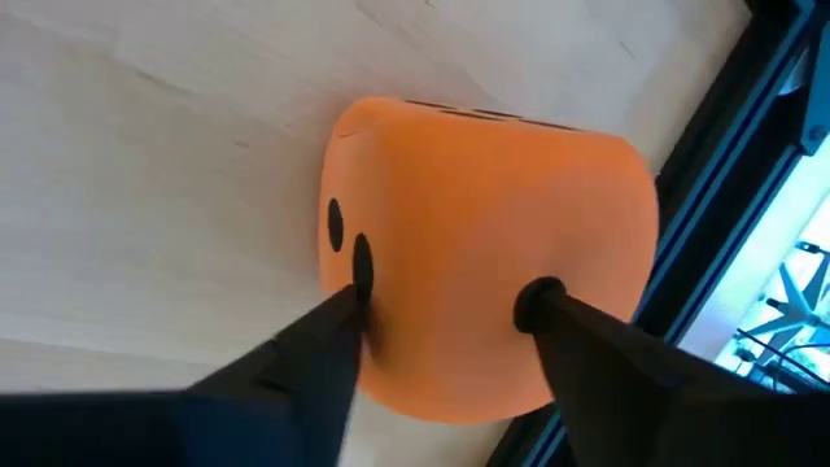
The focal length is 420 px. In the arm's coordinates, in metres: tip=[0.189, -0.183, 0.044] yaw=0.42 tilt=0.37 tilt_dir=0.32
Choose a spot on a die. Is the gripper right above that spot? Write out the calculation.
Die: pixel (493, 247)
Where the gripper would land: (453, 303)
Error right in the image ~ 0.001 m
Error up in the image ~ 0.022 m
Image right, in the arm's axes = (cos(yaw), sin(yaw)) = (cos(0.42), sin(0.42)) = (0.913, 0.408)
Image up, in the arm's axes = (-sin(yaw), cos(yaw)) = (-0.408, 0.913)
Move = error right * image right + error up * image up = 0.001 * (0.913, 0.408) + 0.022 * (-0.408, 0.913) = (-0.008, 0.020) m
New position = tip + move = (0.189, -0.183) + (-0.008, 0.020) = (0.181, -0.163) m
Length of the move = sqrt((-0.008)**2 + 0.020**2) = 0.022 m
Lined up (within 0.02 m)? 0.022 >= 0.02, so no
